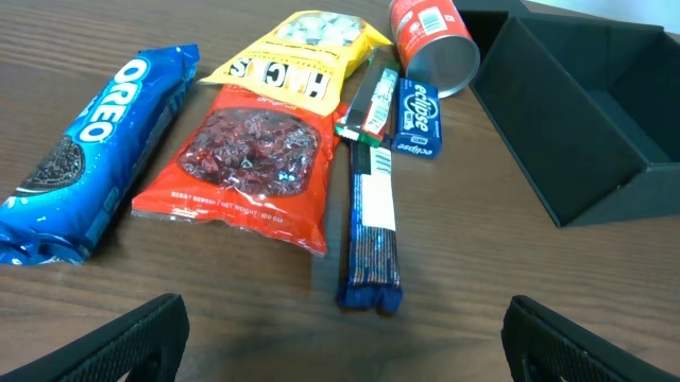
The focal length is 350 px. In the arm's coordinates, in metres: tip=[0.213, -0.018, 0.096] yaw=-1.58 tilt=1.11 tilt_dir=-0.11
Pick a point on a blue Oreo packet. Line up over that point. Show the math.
Blue Oreo packet: at (57, 211)
Where the gripper would land: (298, 378)
Offset right in the picture ~ -0.128 m
Offset up in the picture ~ 0.063 m
Picture right, in the arm's axes = (cos(yaw), sin(yaw)) = (cos(-1.58), sin(-1.58)) = (-0.009, -1.000)
Picture up, in the arm's axes = (-sin(yaw), cos(yaw)) = (1.000, -0.009)
Move = offset right * picture right + offset up * picture up = -0.128 * (-0.009, -1.000) + 0.063 * (1.000, -0.009) = (0.064, 0.127) m
New position = tip + move = (0.213, -0.018) + (0.064, 0.127) = (0.277, 0.109) m
Length of the move = sqrt(0.064**2 + 0.127**2) = 0.142 m
Lined up already (within 0.02 m)? 0.142 >= 0.02, so no
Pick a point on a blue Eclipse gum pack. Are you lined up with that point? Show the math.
Blue Eclipse gum pack: at (417, 141)
Where the gripper would land: (298, 378)
Offset right in the picture ~ 0.079 m
Offset up in the picture ~ 0.171 m
Picture right, in the arm's axes = (cos(yaw), sin(yaw)) = (cos(-1.58), sin(-1.58)) = (-0.009, -1.000)
Picture up, in the arm's axes = (-sin(yaw), cos(yaw)) = (1.000, -0.009)
Move = offset right * picture right + offset up * picture up = 0.079 * (-0.009, -1.000) + 0.171 * (1.000, -0.009) = (0.170, -0.081) m
New position = tip + move = (0.213, -0.018) + (0.170, -0.081) = (0.383, -0.099) m
Length of the move = sqrt(0.170**2 + (-0.081)**2) = 0.188 m
Lined up (within 0.02 m)? 0.188 >= 0.02, so no
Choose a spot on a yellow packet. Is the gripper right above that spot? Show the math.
Yellow packet: at (293, 67)
Where the gripper would land: (298, 378)
Offset right in the picture ~ -0.025 m
Offset up in the picture ~ 0.217 m
Picture right, in the arm's axes = (cos(yaw), sin(yaw)) = (cos(-1.58), sin(-1.58)) = (-0.009, -1.000)
Picture up, in the arm's axes = (-sin(yaw), cos(yaw)) = (1.000, -0.009)
Move = offset right * picture right + offset up * picture up = -0.025 * (-0.009, -1.000) + 0.217 * (1.000, -0.009) = (0.217, 0.023) m
New position = tip + move = (0.213, -0.018) + (0.217, 0.023) = (0.430, 0.005) m
Length of the move = sqrt(0.217**2 + 0.023**2) = 0.218 m
Lined up (within 0.02 m)? 0.218 >= 0.02, so no
